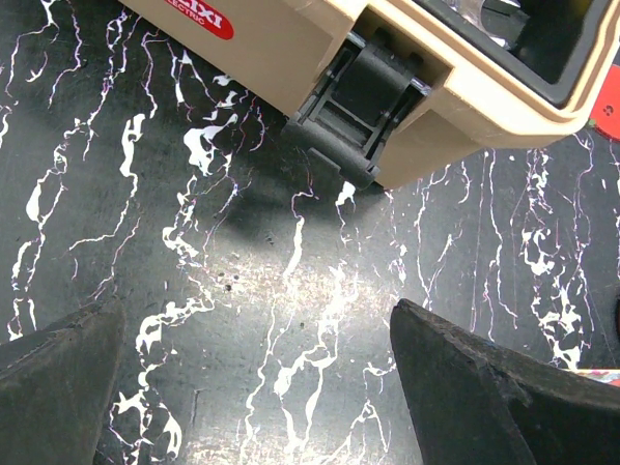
**Question:** Which way — left or right — should the gripper slide to avoid the tan toolbox at <499, 98>?
a: left
b: right
**Answer:** a

**Question:** is the red label on the right or left of the robot hand in this shot?
a: left
b: right
**Answer:** a

**Question:** to bring the red label to the tan toolbox at <499, 98>, closer to camera or farther from camera?
a: farther
b: closer
**Answer:** b

